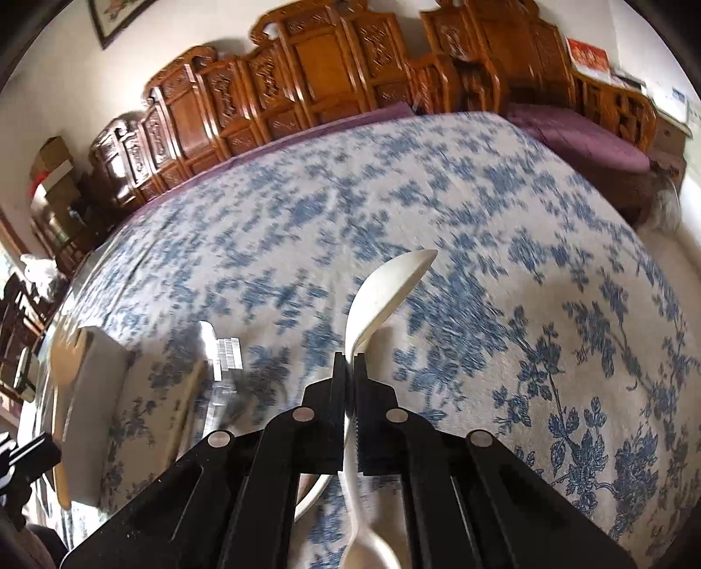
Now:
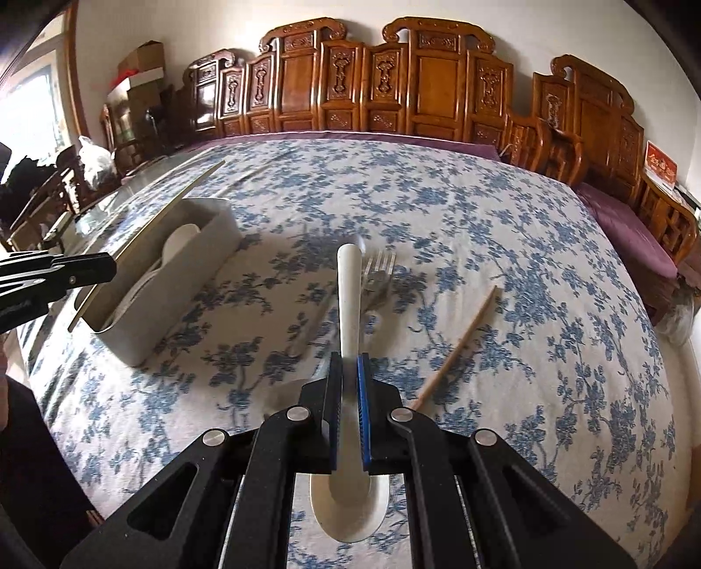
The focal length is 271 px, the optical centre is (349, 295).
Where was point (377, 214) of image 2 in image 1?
[240, 269]
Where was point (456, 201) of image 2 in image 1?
[338, 200]
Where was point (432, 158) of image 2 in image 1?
[317, 150]
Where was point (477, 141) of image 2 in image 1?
[386, 104]
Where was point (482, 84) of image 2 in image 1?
[369, 45]
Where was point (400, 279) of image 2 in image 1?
[258, 368]
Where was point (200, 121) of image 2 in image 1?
[120, 196]
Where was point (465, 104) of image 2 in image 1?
[359, 72]
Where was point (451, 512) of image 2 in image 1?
on the gripper
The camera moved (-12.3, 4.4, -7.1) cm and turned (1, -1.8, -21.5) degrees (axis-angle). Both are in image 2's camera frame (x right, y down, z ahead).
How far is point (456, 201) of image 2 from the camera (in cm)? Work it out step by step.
Match in image 1: (338, 200)
Lens distortion: too large to triangulate
Depth ~ 36.3 cm
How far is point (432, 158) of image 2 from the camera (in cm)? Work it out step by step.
Match in image 1: (317, 150)
Lens distortion: too large to triangulate
Depth ~ 50.1 cm
